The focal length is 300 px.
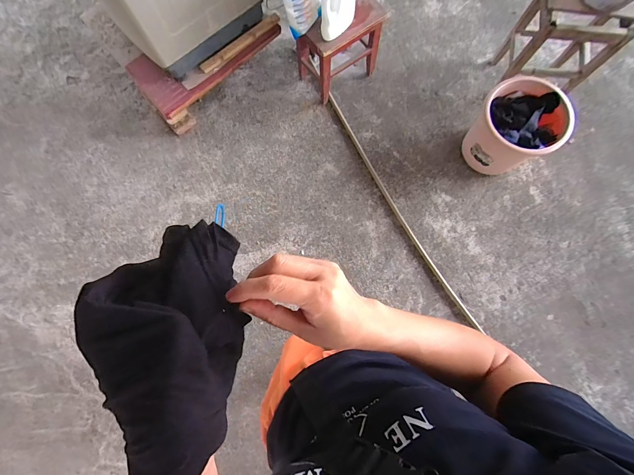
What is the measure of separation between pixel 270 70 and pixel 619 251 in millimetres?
1838

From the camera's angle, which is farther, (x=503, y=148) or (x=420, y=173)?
(x=420, y=173)

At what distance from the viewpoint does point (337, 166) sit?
1.47 metres

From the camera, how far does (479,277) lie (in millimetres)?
1361

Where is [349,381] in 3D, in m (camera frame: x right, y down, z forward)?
(0.041, 0.186, 0.389)

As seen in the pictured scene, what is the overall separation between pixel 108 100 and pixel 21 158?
0.50 metres

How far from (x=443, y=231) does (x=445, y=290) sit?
0.27 metres

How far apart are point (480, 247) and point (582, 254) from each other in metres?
0.42

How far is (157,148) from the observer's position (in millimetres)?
1481

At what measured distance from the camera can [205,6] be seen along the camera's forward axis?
1151 millimetres

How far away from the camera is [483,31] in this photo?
1.63 metres

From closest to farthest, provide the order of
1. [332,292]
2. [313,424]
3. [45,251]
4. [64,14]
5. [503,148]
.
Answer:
[332,292], [313,424], [503,148], [45,251], [64,14]

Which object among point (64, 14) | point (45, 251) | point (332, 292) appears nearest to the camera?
point (332, 292)

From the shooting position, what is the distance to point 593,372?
1.22m

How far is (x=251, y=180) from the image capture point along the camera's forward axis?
1.46 m

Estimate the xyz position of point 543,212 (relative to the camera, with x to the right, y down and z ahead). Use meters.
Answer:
(1.054, -0.115, 1.435)

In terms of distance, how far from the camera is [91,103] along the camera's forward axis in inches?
59.89

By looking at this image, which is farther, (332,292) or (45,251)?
(45,251)

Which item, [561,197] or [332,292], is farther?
[561,197]

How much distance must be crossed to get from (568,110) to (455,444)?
148.5cm

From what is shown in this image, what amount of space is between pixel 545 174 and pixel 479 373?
1.59 meters

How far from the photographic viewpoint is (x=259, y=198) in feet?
4.71

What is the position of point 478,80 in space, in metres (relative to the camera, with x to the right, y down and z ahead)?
(0.822, -0.804, 1.567)
